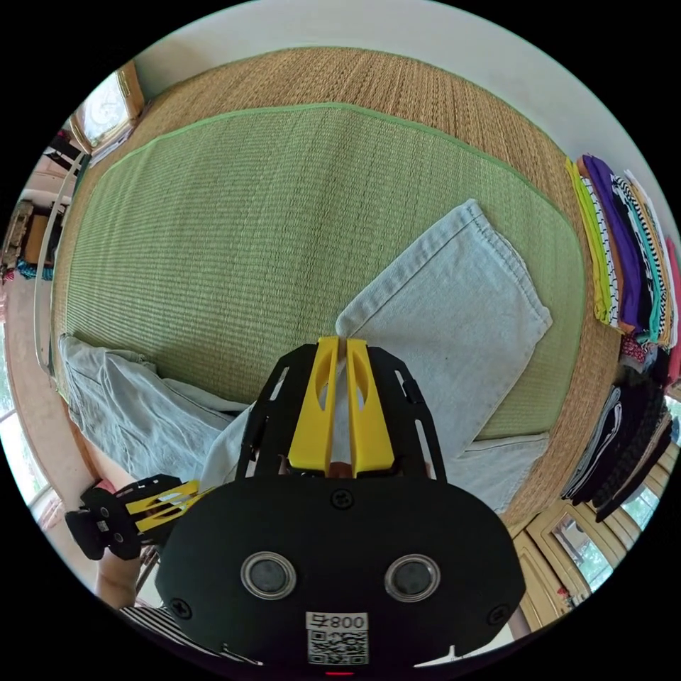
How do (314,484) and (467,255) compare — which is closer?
(314,484)

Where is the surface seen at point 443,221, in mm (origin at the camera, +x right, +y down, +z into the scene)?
(85, -106, 139)

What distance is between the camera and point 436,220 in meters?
0.140

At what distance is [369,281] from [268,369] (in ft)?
0.360

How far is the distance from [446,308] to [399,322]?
0.044m

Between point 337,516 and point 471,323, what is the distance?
0.173m

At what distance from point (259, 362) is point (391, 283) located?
0.126 metres

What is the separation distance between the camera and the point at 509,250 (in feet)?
0.449

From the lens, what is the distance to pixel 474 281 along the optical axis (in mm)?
147

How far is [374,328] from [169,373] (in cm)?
21.5

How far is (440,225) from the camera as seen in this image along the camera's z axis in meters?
0.139

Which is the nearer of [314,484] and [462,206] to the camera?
[314,484]

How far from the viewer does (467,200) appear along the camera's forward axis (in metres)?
0.134

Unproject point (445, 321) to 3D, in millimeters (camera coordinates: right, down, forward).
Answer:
(86, -20, 153)

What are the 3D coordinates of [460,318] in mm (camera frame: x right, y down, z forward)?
(100, -23, 153)

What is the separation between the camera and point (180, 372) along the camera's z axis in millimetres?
160

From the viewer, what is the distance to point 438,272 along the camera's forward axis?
0.483 ft

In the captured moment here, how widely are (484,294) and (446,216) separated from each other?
0.078 m

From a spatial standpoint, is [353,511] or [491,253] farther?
[491,253]

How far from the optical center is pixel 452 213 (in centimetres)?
13.7

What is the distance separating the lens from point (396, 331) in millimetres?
154
